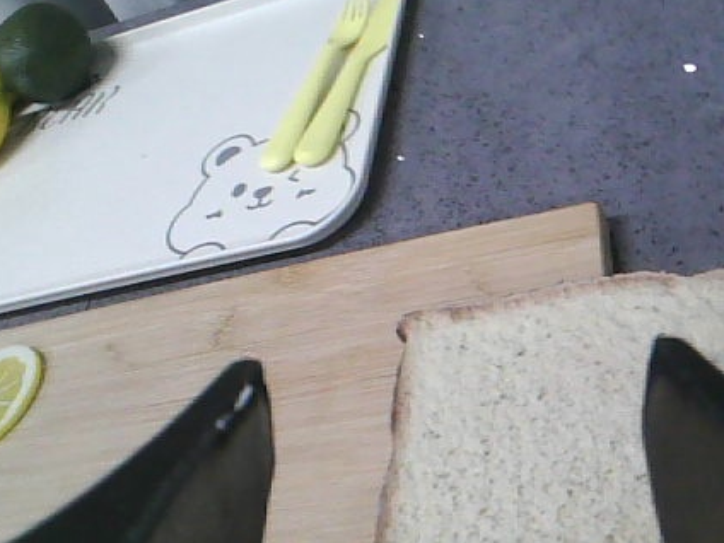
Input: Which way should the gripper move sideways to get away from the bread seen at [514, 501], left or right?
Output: left
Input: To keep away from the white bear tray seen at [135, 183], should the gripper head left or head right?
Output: right
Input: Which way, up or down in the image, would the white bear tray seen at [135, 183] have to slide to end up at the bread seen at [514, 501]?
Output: down
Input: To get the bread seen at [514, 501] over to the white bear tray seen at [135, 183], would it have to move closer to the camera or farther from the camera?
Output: farther
